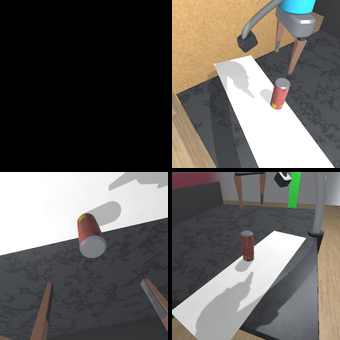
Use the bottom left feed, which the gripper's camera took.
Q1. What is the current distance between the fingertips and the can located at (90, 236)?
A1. 108 millimeters

